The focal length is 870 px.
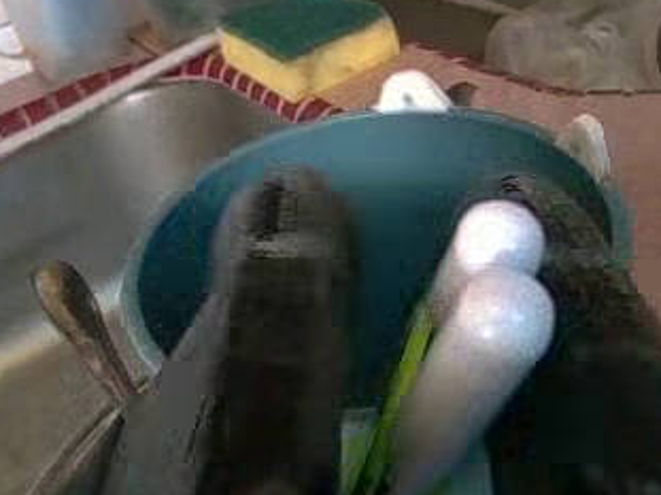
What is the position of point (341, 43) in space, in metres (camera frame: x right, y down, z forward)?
(0.005, -0.106, 0.436)

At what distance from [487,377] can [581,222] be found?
2.1 centimetres

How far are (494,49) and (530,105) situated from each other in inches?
7.90

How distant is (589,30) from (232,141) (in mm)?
287

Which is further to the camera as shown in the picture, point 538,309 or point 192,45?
point 192,45

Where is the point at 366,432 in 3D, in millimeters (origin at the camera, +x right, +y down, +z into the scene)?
(3, 17, 84)

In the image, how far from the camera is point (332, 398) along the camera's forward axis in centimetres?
6.3

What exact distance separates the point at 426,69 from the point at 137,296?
0.314 metres

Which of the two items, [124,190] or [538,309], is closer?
[538,309]

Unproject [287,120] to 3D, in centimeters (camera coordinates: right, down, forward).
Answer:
(-2.2, -6.7, 44.3)

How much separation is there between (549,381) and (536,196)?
0.022 meters

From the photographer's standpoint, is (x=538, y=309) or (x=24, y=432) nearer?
(x=538, y=309)

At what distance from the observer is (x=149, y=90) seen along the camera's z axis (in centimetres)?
53.0

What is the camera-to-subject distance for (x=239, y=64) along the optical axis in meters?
0.481

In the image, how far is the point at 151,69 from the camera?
20.34 inches

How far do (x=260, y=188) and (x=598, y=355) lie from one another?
0.039m

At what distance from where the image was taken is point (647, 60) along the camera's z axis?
1.942 feet

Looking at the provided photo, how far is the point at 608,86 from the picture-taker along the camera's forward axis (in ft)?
1.890

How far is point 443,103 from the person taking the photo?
0.588 feet

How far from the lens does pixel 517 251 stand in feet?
0.234

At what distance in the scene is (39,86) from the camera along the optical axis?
0.552 meters
